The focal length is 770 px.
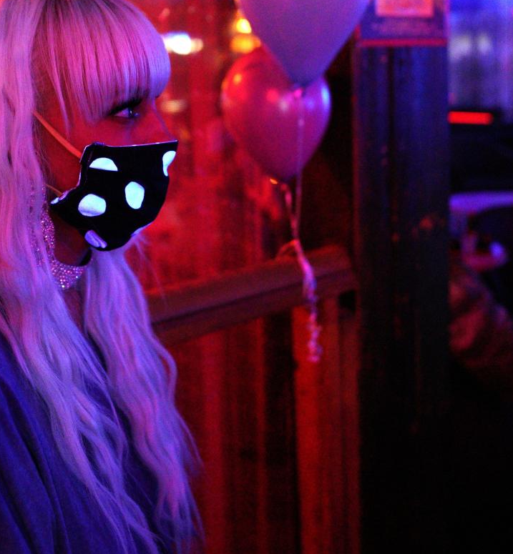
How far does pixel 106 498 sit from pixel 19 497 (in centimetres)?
20

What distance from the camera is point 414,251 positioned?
2383mm

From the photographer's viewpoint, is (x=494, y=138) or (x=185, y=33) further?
(x=494, y=138)

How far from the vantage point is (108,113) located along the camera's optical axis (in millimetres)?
1101

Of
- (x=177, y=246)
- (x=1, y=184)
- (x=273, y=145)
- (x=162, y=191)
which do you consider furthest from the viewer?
(x=177, y=246)

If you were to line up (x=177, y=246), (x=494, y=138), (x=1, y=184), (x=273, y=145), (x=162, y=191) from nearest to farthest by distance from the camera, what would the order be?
(x=1, y=184) → (x=162, y=191) → (x=273, y=145) → (x=177, y=246) → (x=494, y=138)

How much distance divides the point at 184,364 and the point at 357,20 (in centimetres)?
113

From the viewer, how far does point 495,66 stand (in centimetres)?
1126

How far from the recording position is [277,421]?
2.45m

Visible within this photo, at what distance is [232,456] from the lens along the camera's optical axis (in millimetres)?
2478

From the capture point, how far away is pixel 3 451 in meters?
0.88

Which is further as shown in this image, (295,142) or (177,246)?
(177,246)

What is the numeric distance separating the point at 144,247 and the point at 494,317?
1.39 meters

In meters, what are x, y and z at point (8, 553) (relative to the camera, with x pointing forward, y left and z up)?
(0.88, 0.28, -0.31)

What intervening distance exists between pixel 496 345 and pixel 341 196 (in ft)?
3.39

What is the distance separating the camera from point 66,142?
1.08m

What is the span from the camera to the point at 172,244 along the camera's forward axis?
2.35 metres

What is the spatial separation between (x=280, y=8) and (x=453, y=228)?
431 centimetres

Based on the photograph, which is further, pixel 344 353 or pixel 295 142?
pixel 344 353

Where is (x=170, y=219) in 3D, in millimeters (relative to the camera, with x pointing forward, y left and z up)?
(2346, 262, 177)

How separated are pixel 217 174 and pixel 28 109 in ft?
4.52

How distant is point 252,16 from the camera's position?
1834 millimetres

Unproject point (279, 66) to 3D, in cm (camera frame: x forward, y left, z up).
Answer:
(195, -6, 54)
